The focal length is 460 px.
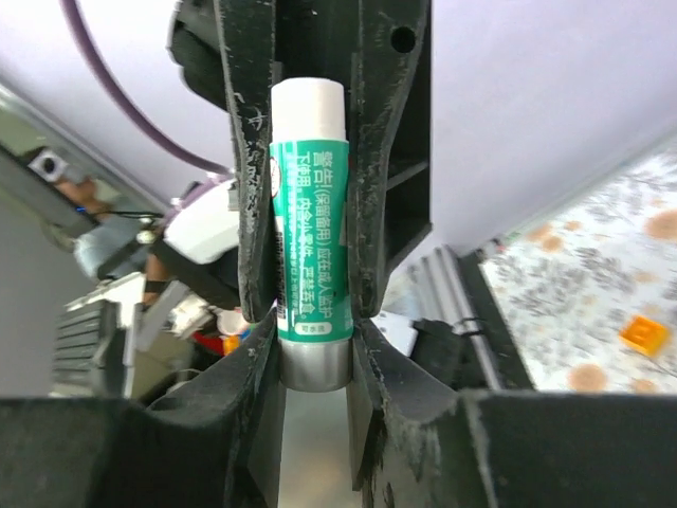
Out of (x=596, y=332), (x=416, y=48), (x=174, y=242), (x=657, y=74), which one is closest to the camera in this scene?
(x=416, y=48)

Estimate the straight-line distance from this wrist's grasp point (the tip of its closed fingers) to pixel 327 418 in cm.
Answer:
67.7

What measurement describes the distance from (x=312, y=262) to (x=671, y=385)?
1.668ft

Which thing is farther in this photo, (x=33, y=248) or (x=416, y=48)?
(x=33, y=248)

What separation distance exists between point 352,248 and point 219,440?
0.066m

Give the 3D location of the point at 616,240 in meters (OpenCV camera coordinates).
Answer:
(0.361, -0.017, 0.608)

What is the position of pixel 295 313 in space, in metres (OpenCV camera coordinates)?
(-0.010, 0.014, 0.109)

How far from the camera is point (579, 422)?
0.033 m

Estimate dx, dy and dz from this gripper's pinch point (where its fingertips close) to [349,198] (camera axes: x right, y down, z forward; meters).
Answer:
(0.010, -0.033, -0.039)

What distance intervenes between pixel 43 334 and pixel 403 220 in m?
2.291

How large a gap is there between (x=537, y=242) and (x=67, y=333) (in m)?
0.761

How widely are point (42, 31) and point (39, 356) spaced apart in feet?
5.812

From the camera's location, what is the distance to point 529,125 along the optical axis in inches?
28.06

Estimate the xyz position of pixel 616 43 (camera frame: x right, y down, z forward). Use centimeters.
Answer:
(38.3, -29.0, 64.6)

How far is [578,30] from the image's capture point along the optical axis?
0.633 metres

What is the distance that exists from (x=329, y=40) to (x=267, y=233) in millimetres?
83

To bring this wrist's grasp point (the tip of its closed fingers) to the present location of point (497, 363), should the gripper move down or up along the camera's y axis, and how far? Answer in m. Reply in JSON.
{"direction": "down", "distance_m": 0.127}

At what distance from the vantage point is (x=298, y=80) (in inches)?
4.21

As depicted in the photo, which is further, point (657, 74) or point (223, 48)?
point (657, 74)

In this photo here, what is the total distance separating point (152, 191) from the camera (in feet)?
2.473

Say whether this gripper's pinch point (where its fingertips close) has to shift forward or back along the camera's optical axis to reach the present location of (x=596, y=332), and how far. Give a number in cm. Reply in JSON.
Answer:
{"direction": "forward", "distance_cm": 40.1}

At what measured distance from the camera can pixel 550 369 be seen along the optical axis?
560 mm

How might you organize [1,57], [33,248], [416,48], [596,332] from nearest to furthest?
[416,48], [596,332], [1,57], [33,248]

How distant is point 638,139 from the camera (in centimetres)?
73.3

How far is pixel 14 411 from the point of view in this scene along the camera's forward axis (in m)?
0.032

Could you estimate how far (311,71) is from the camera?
6.24 inches

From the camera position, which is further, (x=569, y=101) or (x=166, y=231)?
(x=569, y=101)
